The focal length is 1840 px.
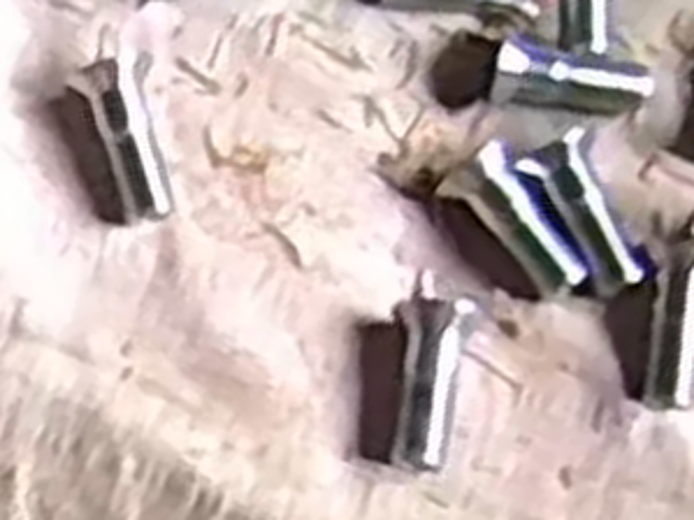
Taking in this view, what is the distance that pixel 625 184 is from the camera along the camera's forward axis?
420 millimetres

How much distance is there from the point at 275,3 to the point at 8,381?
0.352ft

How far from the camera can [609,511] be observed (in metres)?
0.397

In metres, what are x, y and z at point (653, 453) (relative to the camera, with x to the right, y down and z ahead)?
(0.065, 0.041, 0.401)

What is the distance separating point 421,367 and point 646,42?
0.320ft

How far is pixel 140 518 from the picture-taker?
1.273 feet

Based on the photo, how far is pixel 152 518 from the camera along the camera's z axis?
38.8cm

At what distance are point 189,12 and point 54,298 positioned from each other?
7.5 centimetres

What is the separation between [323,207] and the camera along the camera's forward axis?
1.345 feet

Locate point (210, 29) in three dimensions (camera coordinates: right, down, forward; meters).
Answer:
(-0.031, -0.052, 0.416)

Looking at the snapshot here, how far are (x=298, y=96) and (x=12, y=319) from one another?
0.083 metres

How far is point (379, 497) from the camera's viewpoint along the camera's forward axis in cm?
38.9

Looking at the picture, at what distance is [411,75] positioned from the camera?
16.65 inches

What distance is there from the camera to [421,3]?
0.424m

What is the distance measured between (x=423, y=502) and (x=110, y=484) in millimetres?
66

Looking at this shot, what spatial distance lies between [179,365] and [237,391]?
1.4cm

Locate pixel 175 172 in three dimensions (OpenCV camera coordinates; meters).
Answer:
(-0.038, -0.019, 0.404)

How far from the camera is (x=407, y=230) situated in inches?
16.31
